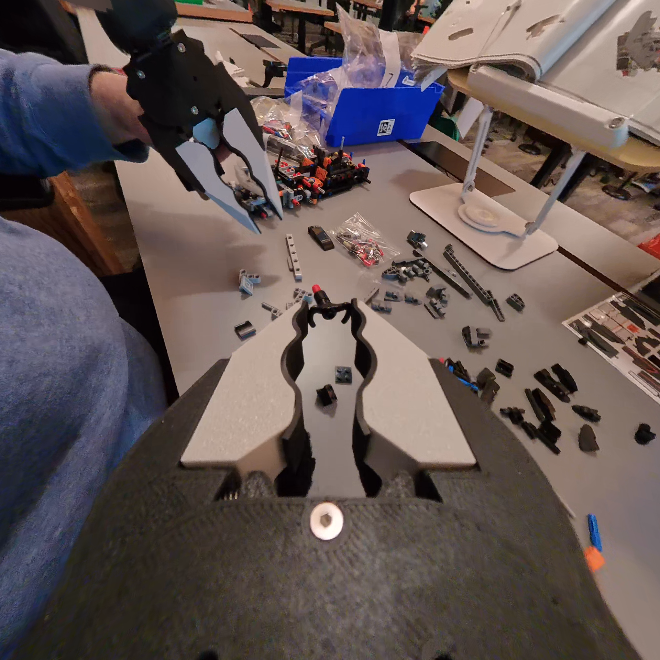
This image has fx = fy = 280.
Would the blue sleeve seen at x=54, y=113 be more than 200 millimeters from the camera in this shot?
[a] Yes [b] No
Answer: a
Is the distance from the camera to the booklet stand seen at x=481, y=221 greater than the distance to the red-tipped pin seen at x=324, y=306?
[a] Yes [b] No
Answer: a
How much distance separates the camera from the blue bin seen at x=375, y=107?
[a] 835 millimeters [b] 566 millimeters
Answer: b
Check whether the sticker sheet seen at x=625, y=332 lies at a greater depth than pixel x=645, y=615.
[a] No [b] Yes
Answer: b
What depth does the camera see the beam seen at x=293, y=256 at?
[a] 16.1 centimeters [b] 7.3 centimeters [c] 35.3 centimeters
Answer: c
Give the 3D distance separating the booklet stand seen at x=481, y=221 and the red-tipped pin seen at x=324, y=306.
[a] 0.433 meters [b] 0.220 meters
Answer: a
